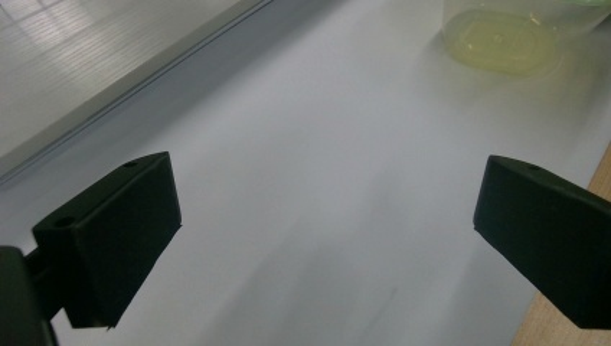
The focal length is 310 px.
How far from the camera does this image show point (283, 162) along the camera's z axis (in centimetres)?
17.1

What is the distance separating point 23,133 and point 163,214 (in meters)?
0.148

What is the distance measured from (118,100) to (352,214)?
0.160m

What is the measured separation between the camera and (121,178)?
0.246ft

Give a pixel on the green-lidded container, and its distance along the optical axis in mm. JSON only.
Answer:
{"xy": [516, 33], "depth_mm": 215}

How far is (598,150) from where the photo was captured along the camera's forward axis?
16.6 centimetres

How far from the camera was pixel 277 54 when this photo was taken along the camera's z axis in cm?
21.8

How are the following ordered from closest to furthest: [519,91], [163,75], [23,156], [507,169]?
1. [507,169]
2. [23,156]
3. [519,91]
4. [163,75]

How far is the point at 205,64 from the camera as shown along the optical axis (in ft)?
0.707

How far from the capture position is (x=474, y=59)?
0.677 feet

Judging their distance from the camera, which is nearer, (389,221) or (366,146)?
(389,221)

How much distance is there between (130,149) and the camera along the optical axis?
0.180 metres

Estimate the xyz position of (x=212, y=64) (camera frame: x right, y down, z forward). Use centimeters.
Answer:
(-6.4, -7.5, 21.5)

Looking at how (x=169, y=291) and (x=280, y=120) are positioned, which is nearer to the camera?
(x=169, y=291)

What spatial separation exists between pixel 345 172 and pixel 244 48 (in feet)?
0.407

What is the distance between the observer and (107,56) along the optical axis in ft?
0.662

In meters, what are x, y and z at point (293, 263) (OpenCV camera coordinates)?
(-0.006, 0.041, 0.141)

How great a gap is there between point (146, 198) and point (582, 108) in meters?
0.231
